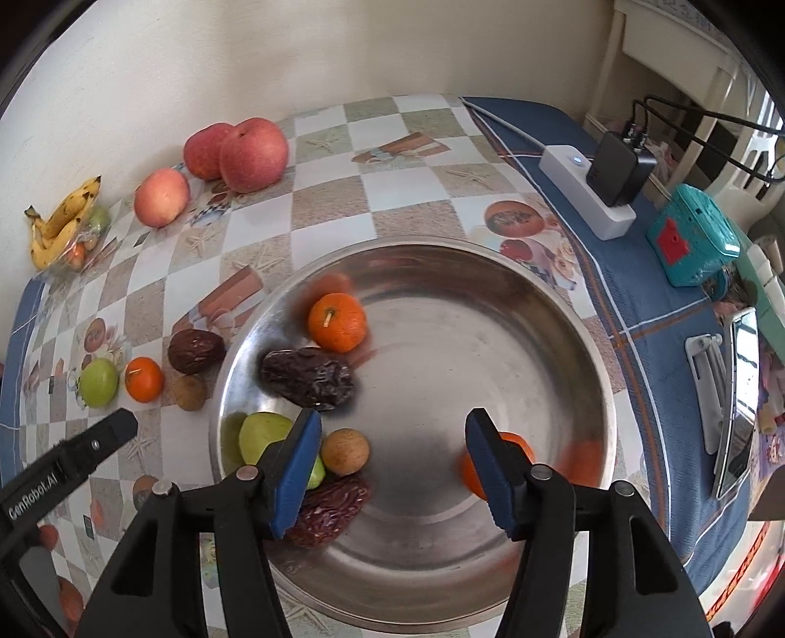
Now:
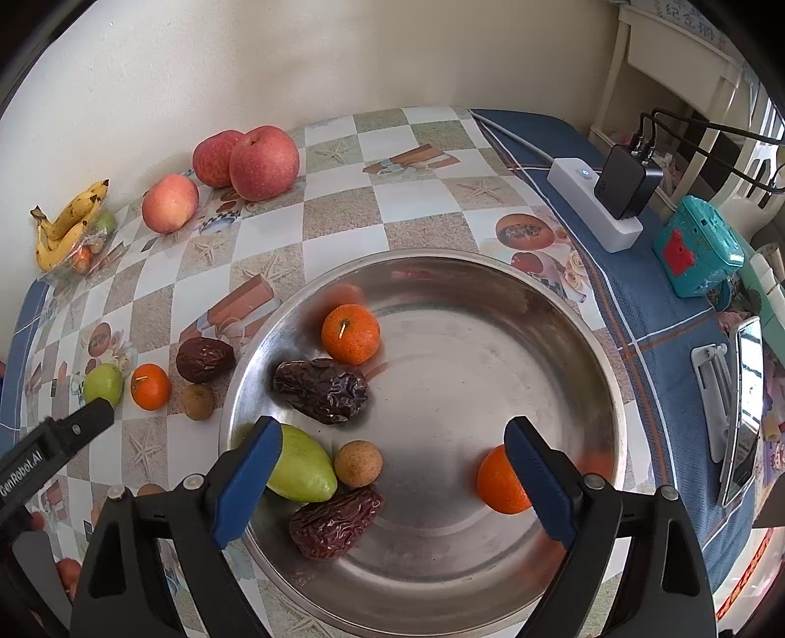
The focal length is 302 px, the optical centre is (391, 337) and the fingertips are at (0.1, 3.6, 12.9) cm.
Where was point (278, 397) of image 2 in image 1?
[266, 386]
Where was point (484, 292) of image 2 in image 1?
[471, 279]
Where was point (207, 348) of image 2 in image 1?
[197, 340]
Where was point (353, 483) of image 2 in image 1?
[340, 471]
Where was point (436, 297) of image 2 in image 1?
[424, 284]
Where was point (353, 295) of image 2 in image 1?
[340, 284]
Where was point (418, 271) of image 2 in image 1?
[405, 259]
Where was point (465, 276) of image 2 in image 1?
[453, 263]
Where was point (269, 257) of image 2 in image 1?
[258, 247]
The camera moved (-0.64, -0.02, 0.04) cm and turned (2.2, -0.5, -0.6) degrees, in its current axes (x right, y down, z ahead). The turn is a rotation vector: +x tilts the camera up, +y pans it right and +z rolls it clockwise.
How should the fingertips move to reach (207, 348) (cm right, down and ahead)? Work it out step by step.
In image 1: (197, 340)
Lens distortion: too large to triangulate
Estimated depth ≈ 17.0 cm
Right of the camera ≈ -12.0 cm
Down from the camera ≈ 0.8 cm
Offset = (right, down, depth) − fingertips = (-12.0, 0.8, 17.0) − (0.1, 3.6, 12.9) = (-12.1, -2.8, 4.1) cm
Between the fingers? no
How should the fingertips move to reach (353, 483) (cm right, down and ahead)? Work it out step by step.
In image 1: (340, 471)
Lens distortion: small
Without the rotation = (340, 471) rotated by (-2.2, 0.5, 0.6) degrees = (340, 484)
Disparity in x = 340 − 353 = -13 px
Pixels from centre = 340 − 391 = -51 px
Depth = (focal length × move right − pixels from centre × move ahead) ÷ disparity = (302 × (-0.64) − (-51) × 0.04) ÷ (-13) = (-193.28 − (-2.04)) ÷ (-13) = -191.24 ÷ (-13) = 14.7 cm
Right of the camera ≈ -2.0 cm
Down from the camera ≈ 7.8 cm
Offset = (right, down, depth) − fingertips = (-2.0, 7.8, 14.7) − (0.1, 3.6, 12.9) = (-2.1, 4.2, 1.8) cm
Between the fingers? no
